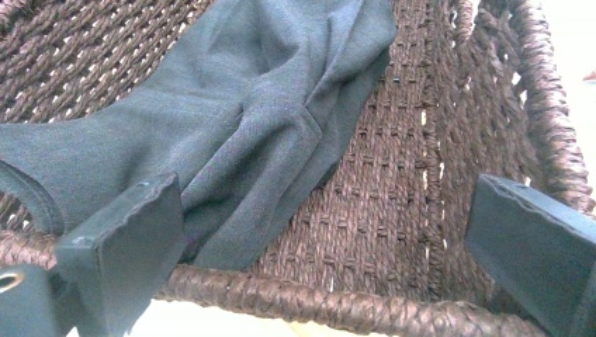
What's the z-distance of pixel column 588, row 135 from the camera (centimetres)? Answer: 21.7cm, roughly.
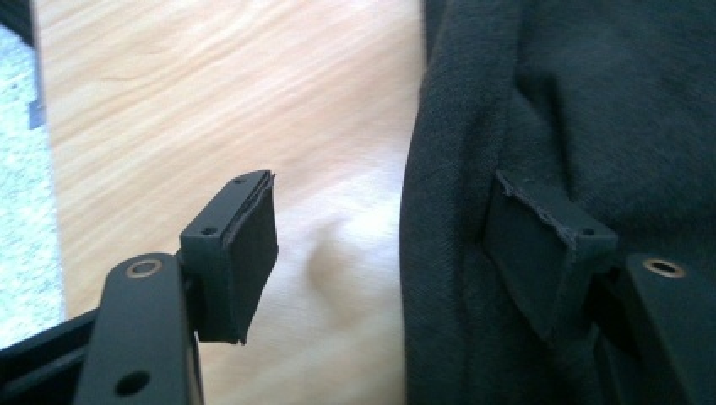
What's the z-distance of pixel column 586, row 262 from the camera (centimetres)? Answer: 6.9cm, roughly.
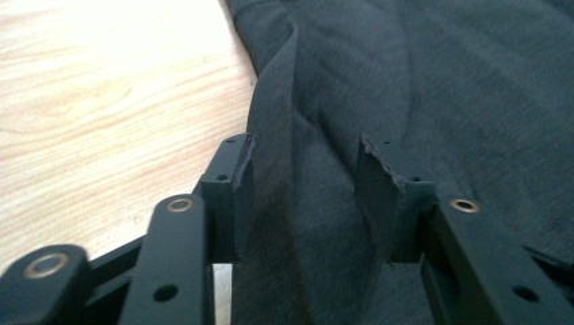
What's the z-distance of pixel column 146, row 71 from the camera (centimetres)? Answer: 19.5cm, roughly.
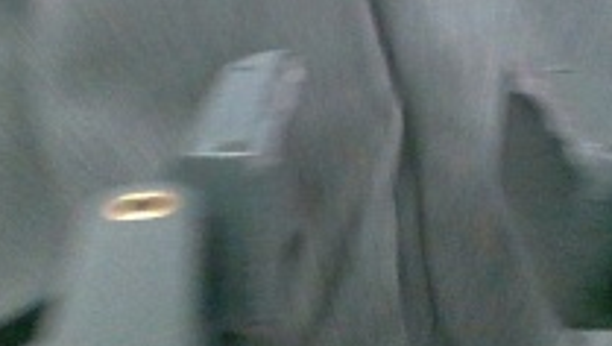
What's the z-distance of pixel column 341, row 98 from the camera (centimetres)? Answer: 14.2cm, roughly.
